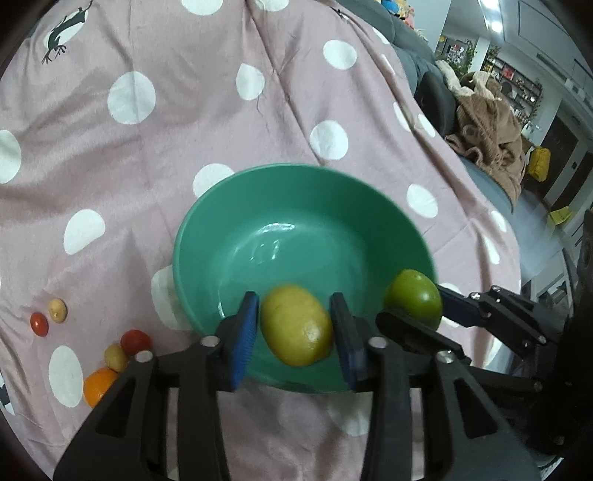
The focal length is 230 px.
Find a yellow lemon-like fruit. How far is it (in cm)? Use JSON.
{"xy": [296, 329], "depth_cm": 9.1}
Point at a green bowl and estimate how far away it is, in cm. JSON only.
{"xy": [304, 192], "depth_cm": 24.5}
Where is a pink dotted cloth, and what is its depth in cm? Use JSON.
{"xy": [185, 129], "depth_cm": 26.9}
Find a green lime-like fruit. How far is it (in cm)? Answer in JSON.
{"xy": [413, 298], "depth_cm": 11.1}
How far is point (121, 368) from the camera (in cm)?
12.6
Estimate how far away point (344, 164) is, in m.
0.350
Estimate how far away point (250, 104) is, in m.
0.326
